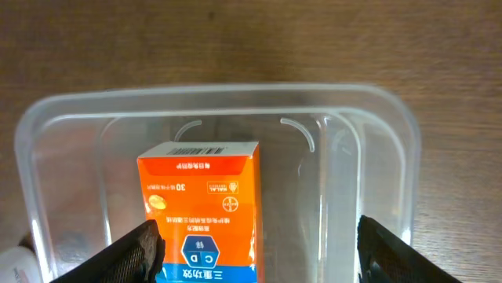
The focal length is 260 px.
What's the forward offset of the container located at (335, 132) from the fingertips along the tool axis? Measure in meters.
0.089 meters
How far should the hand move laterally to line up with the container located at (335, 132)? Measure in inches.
right: 2.3 inches
